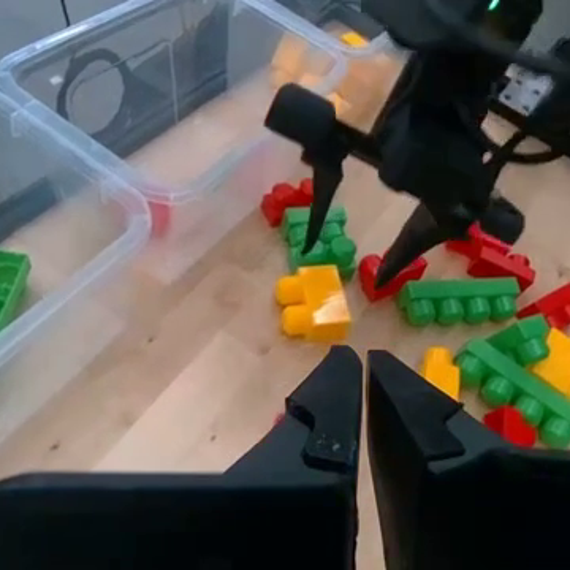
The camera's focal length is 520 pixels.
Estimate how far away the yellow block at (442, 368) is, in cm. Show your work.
Actual size ≈ 3.7 cm
Endpoints: (424, 357), (460, 380)
Size in the image = √((460 - 424)² + (380 - 357)²) = 43 px
Distance = focal length × actual size / size in the image = 520 × 3.7 / 43 = 44.7 cm
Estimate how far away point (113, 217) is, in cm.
36.8
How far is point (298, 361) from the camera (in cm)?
46.2
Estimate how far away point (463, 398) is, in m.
0.472
